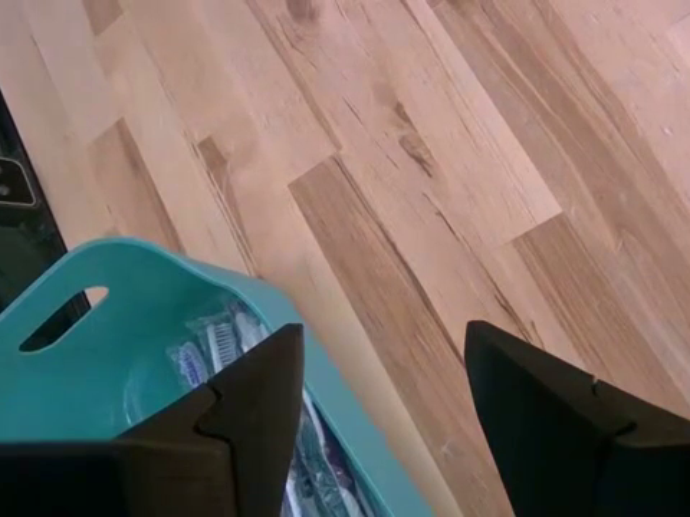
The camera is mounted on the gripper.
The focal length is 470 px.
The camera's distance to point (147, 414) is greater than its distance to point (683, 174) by 4 inches.
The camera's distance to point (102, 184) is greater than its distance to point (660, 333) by 5 inches.
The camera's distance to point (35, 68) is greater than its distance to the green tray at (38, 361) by 5 inches.
